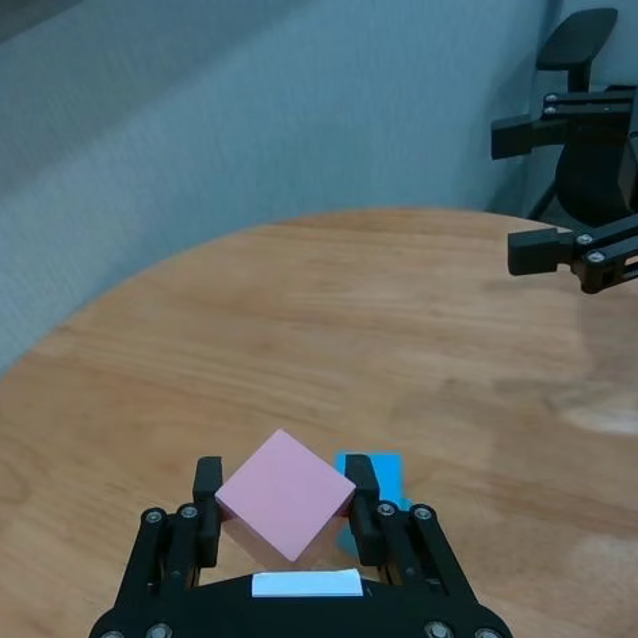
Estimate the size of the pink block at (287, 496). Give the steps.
Real size ≈ 3.5 cm
Edges: (246, 549), (319, 458)
Apparent size = sqrt((319 - 246)^2 + (549 - 458)^2) = 117 px
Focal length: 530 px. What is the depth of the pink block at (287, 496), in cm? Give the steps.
Distance = focal length * real size / apparent size = 530 * 3.5 / 117 = 15.9 cm
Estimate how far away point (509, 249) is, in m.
0.214
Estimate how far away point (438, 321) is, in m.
0.367
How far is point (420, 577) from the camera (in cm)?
12.2
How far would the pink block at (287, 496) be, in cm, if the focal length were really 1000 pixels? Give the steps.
Distance = focal length * real size / apparent size = 1000 * 3.5 / 117 = 29.9 cm
